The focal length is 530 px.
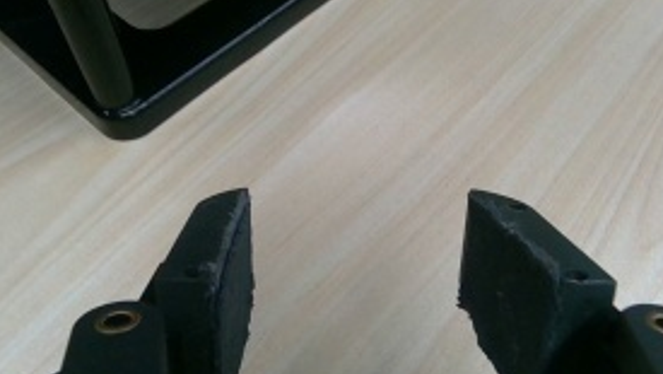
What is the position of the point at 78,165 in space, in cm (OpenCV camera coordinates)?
(-9.5, -0.8, 19.3)

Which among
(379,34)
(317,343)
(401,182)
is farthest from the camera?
(379,34)

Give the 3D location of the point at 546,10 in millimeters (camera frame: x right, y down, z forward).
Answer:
(100, -82, 249)

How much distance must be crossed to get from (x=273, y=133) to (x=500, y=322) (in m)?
0.13

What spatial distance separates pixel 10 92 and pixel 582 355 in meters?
0.22

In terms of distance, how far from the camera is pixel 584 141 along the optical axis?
209mm

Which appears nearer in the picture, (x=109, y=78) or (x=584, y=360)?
(x=584, y=360)

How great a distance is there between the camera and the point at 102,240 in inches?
6.98

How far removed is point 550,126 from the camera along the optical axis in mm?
212

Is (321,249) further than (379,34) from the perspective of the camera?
No

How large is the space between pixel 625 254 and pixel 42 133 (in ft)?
0.72

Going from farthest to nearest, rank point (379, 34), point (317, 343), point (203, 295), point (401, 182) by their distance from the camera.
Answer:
point (379, 34), point (401, 182), point (317, 343), point (203, 295)

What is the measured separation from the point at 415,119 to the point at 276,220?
71 millimetres

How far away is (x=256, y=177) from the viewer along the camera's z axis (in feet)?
0.64

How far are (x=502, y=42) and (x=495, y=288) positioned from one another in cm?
17.5

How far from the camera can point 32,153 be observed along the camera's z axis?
0.20 metres

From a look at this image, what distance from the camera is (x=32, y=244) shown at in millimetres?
175

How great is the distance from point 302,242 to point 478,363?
0.07 meters

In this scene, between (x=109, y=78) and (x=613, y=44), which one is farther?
(x=613, y=44)

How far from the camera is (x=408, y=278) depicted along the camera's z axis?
17.5cm

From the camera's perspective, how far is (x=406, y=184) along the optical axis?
0.20 meters

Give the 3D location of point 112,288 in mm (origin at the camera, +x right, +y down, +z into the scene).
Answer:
(-72, 33, 169)

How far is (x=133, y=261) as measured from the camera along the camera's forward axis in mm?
174
